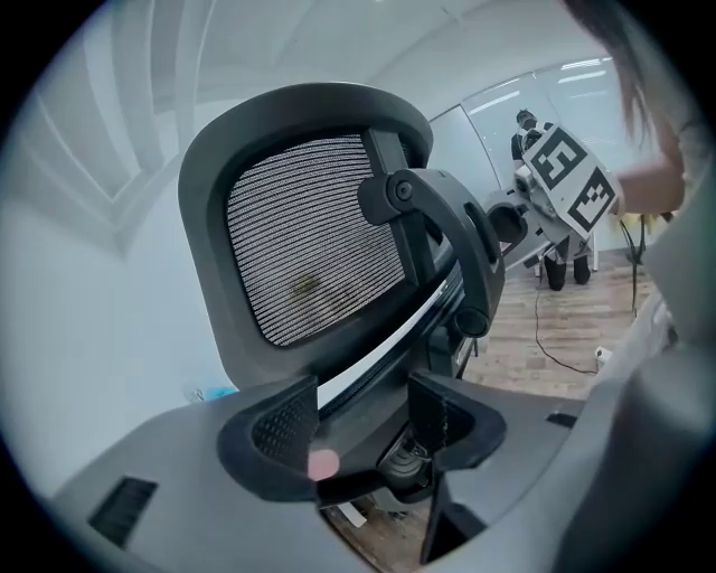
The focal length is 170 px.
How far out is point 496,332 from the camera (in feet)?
3.59

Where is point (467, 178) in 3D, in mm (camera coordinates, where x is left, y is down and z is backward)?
(-1429, -1456, -1821)

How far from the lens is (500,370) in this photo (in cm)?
82.6

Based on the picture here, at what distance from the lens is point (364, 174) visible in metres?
0.12

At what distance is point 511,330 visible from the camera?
102.9 cm

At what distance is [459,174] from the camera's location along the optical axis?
1.86m

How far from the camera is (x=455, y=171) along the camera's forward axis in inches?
73.92

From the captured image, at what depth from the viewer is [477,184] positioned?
69.39 inches

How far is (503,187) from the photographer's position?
1523 mm

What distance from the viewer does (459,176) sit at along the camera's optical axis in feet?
6.16

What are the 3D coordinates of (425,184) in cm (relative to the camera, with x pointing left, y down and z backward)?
(-4.2, -6.7, -9.7)

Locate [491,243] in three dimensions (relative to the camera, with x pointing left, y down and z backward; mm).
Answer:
(-98, -32, -105)
